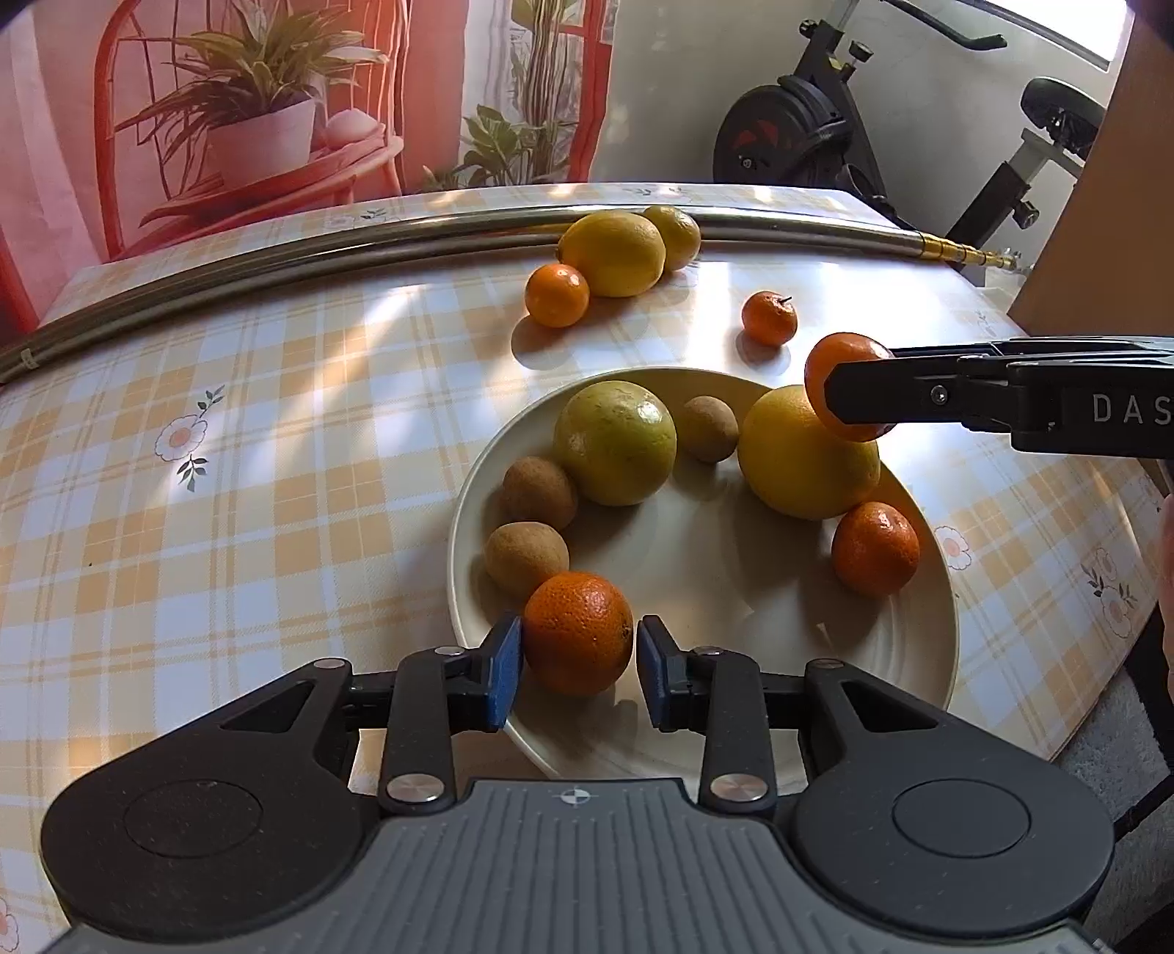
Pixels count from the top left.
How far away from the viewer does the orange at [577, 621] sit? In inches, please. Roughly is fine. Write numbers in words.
five inches
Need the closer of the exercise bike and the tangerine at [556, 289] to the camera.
the tangerine
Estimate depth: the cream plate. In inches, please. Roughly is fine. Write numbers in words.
eight inches
